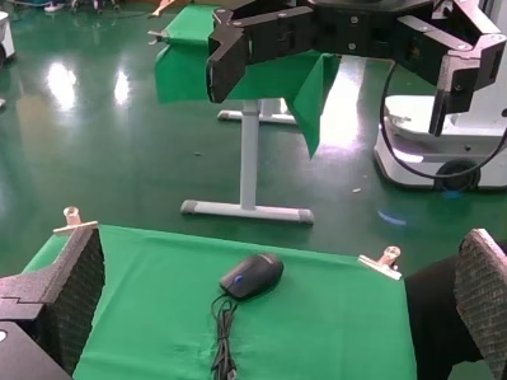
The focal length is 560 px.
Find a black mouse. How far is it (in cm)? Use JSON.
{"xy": [254, 275], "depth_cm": 82.9}
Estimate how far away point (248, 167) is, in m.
2.088
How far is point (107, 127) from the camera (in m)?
2.938
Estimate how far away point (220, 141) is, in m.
2.862
